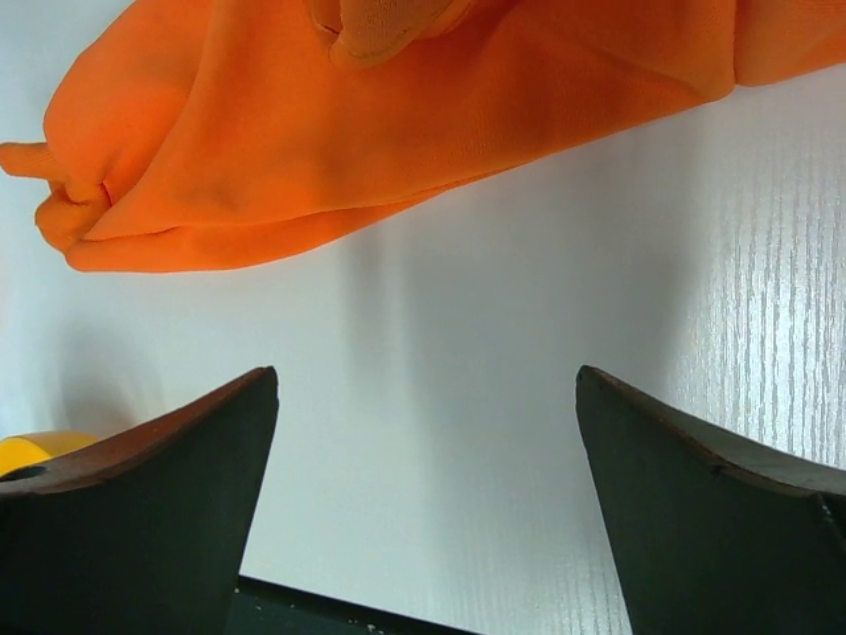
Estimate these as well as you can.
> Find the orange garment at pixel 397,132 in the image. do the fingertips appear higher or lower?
Lower
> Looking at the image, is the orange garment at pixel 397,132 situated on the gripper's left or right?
Left
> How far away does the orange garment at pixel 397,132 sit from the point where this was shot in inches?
8.6 inches
